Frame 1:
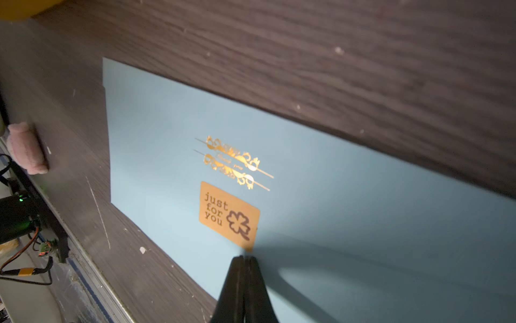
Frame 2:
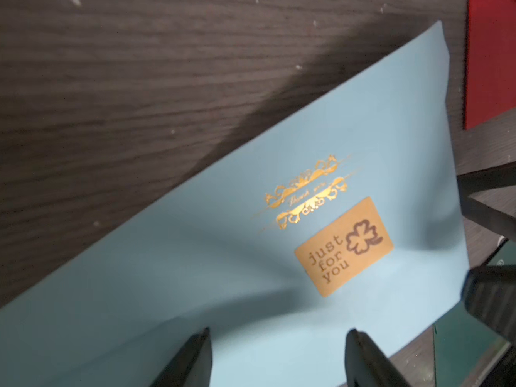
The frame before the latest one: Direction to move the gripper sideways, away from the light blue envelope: left.
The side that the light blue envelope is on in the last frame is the left.
